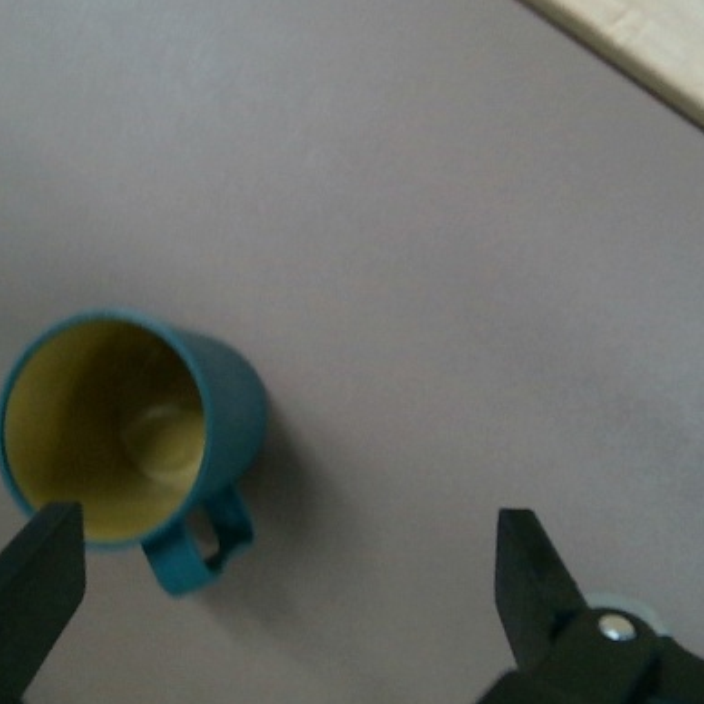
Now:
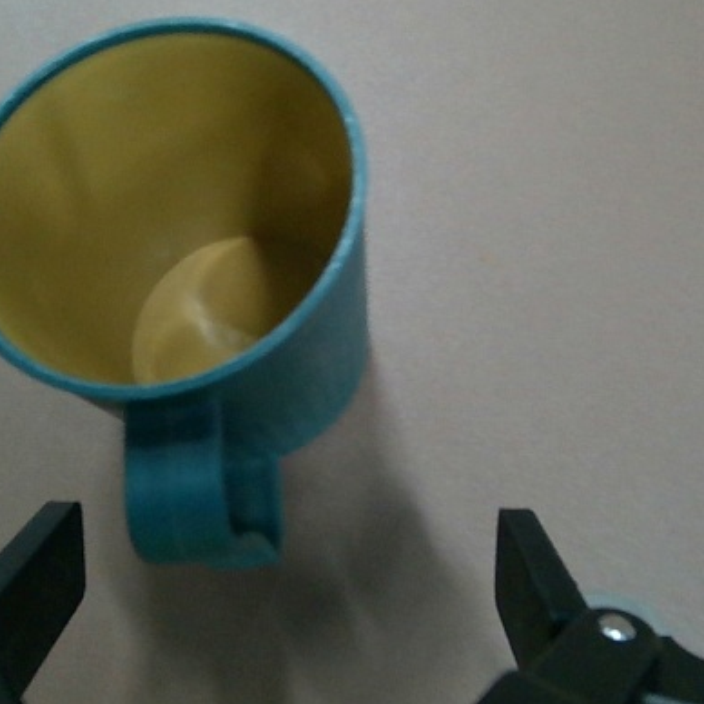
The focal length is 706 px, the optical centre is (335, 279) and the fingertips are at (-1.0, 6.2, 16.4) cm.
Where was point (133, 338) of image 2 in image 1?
[120, 436]
